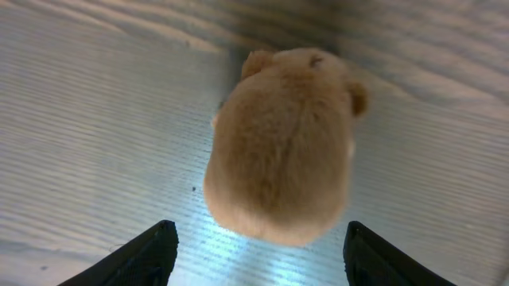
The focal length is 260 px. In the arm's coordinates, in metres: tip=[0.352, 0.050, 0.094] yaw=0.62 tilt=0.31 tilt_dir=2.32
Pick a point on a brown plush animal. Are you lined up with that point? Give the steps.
Brown plush animal: pixel (278, 174)
Going straight down, the gripper lands at: (256, 211)
Gap right in the image ≈ 0.010 m
Gap up in the image ≈ 0.017 m
Image right, in the arm's axes = (cos(yaw), sin(yaw)) = (cos(0.62), sin(0.62)) = (0.814, 0.581)
Image up, in the arm's axes = (-sin(yaw), cos(yaw)) = (-0.581, 0.814)
Move = gap right × image right + gap up × image up = 0.010 × (0.814, 0.581) + 0.017 × (-0.581, 0.814) = (-0.002, 0.020) m
Goal = tip + move = (0.352, 0.050) + (-0.002, 0.020) = (0.350, 0.070) m
Distance to move = √((-0.002)² + 0.020²) = 0.02010 m
Lined up (within 0.02 m)? 0.02010 ≥ 0.02, so no
